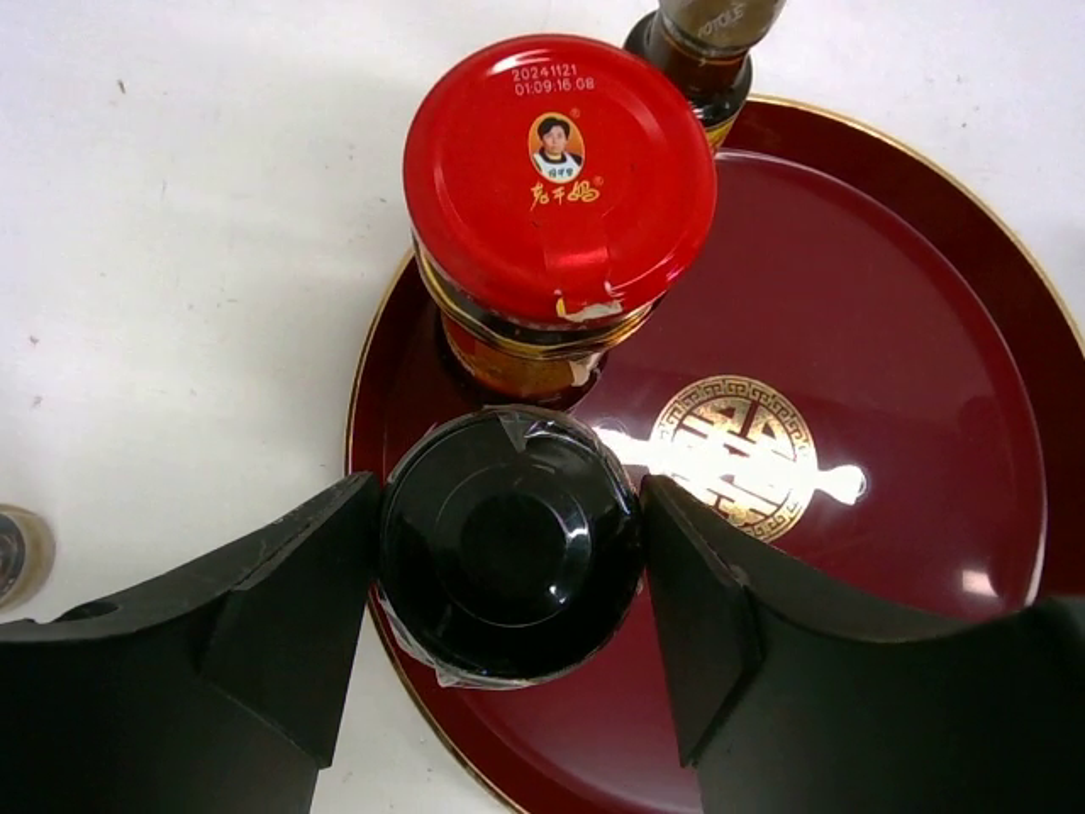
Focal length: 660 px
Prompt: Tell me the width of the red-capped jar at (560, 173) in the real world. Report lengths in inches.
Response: 2.5

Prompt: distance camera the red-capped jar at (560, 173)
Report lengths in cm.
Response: 13.6

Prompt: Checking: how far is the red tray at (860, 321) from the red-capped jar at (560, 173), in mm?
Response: 203

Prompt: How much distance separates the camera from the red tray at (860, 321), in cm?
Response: 28.5

